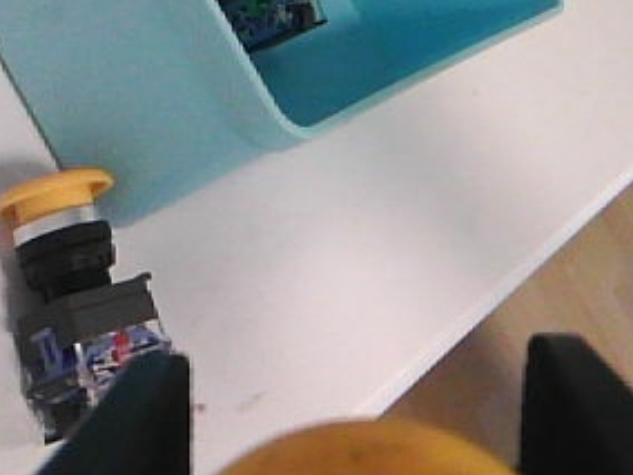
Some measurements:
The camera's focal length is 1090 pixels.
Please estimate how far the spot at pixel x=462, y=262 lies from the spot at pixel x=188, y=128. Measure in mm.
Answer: 232mm
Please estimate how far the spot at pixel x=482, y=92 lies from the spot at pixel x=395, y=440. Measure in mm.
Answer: 534mm
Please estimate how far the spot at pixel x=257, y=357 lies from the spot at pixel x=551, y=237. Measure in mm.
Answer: 239mm
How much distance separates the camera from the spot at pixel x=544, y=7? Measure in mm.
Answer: 508mm
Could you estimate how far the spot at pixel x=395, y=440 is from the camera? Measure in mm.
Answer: 92mm
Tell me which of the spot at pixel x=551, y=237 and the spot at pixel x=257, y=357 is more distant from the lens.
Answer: The spot at pixel x=551, y=237
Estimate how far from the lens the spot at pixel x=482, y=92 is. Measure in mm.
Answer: 610mm
